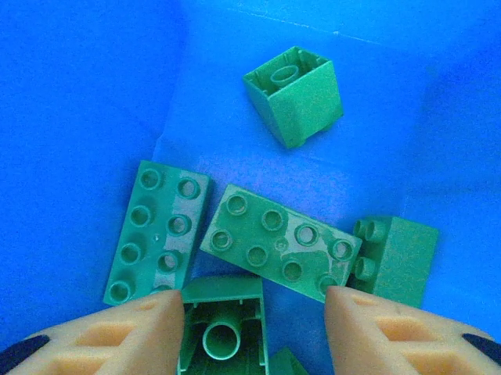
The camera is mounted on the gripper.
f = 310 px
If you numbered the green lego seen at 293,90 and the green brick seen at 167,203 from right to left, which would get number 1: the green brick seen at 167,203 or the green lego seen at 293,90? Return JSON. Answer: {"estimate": "the green lego"}
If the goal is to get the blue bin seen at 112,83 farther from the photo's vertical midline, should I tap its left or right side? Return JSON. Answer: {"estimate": "right"}
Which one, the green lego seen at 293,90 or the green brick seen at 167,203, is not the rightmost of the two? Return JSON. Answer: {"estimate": "the green brick"}
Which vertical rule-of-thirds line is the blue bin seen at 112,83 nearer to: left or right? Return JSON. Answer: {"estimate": "left"}
